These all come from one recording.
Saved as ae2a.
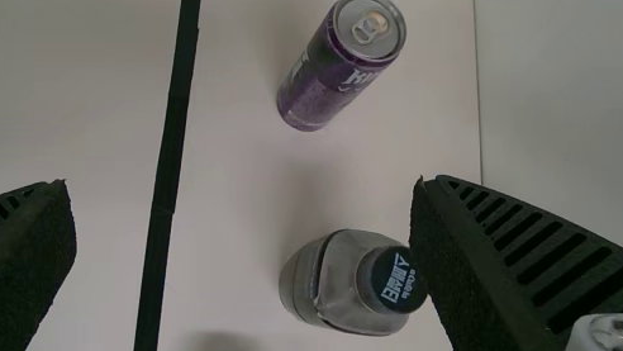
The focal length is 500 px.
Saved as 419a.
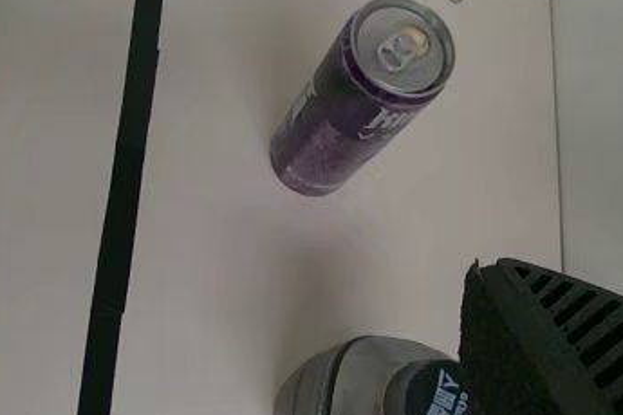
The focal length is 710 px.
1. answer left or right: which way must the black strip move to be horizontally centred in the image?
right
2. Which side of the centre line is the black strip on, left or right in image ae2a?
left
